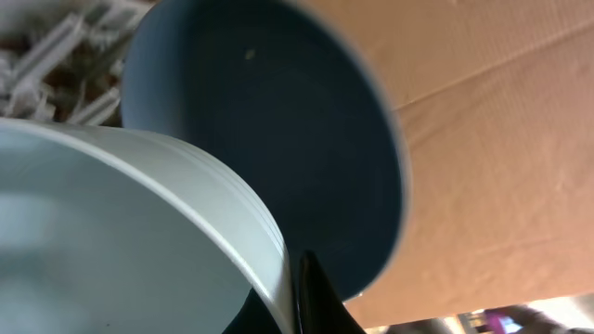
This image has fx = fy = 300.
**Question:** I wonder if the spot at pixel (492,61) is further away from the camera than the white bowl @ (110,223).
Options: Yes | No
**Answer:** Yes

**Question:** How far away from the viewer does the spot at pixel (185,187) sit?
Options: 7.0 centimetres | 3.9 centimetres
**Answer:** 7.0 centimetres

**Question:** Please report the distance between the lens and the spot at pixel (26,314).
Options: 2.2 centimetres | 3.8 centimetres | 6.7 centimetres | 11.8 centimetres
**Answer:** 11.8 centimetres

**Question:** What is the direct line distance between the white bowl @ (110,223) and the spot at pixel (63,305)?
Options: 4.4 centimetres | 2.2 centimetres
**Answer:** 4.4 centimetres

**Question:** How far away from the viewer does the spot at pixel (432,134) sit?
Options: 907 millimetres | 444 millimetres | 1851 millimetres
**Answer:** 444 millimetres

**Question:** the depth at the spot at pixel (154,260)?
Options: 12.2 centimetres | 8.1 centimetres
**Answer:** 12.2 centimetres

